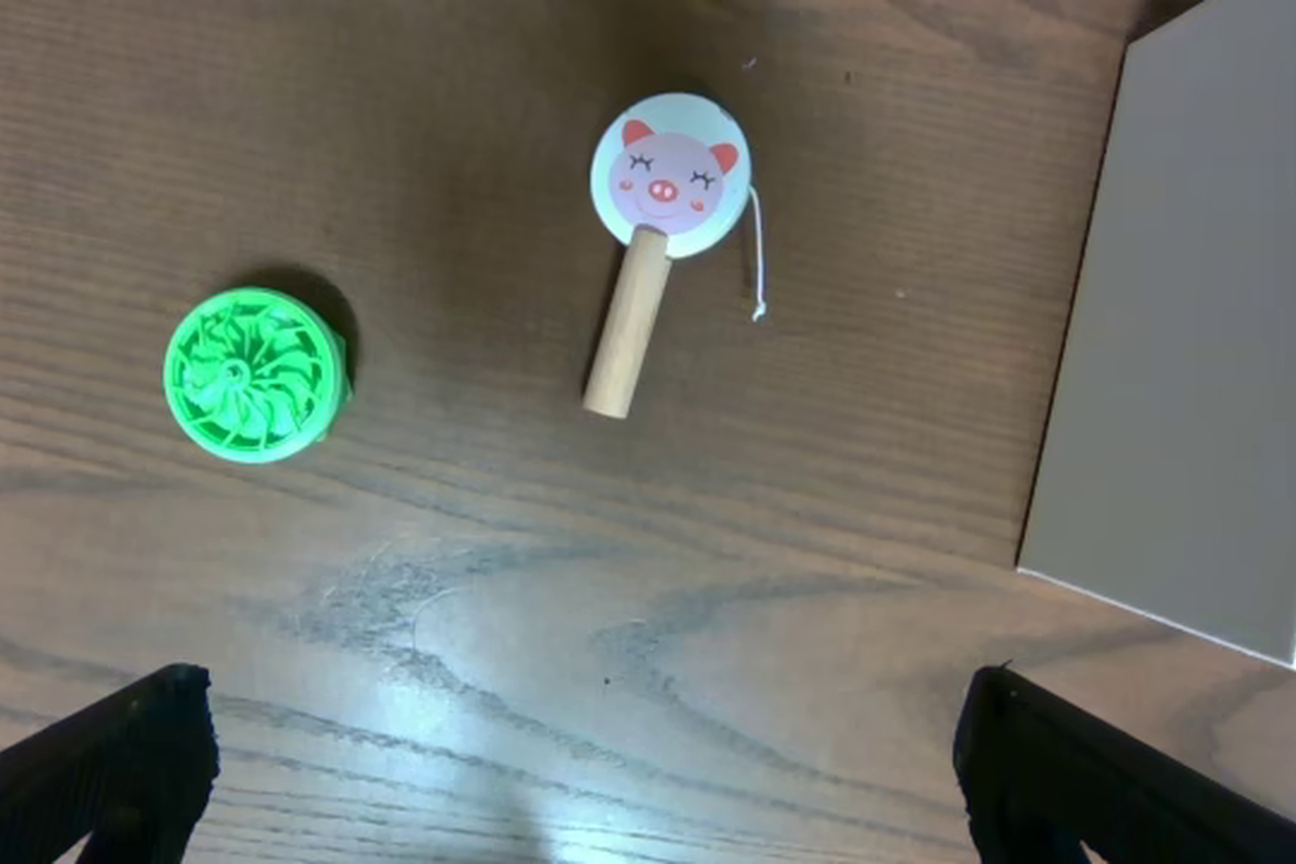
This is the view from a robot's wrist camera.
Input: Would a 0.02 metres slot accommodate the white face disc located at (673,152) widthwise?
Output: No.
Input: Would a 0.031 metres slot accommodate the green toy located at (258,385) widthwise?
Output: No.
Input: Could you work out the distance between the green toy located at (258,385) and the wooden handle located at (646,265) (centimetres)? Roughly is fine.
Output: 12 centimetres
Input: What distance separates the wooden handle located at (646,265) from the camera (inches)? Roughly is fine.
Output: Approximately 9 inches.
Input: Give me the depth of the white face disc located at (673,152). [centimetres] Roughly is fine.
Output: Looks like 24 centimetres.
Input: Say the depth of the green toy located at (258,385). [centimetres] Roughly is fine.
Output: Its depth is about 23 centimetres.
